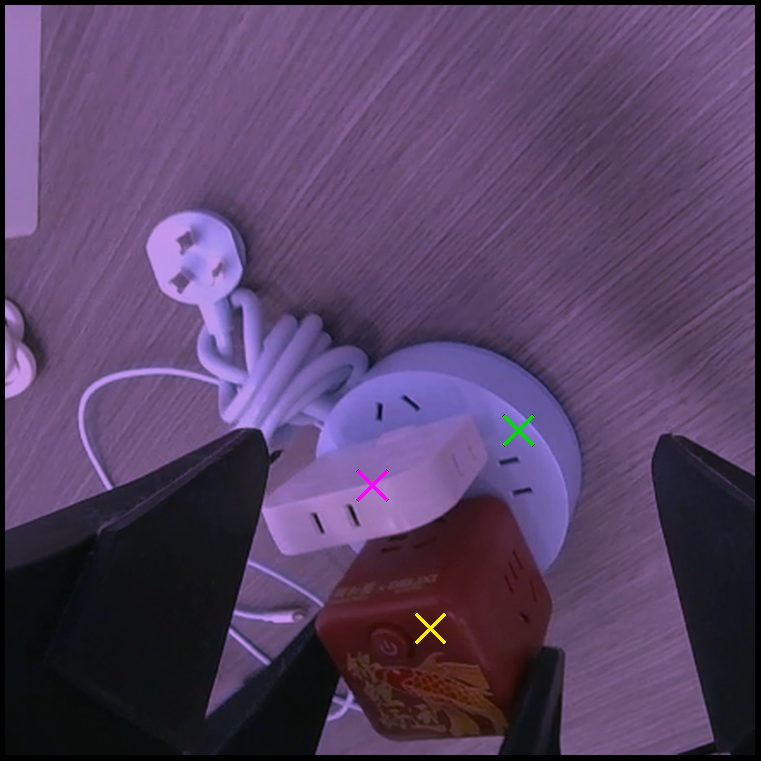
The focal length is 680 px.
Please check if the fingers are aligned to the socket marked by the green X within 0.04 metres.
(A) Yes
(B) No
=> (B)
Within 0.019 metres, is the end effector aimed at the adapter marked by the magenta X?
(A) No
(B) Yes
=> (A)
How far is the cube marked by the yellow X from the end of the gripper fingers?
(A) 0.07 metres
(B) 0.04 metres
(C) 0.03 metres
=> (A)
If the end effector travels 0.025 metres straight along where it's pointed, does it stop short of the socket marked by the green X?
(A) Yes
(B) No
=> (A)
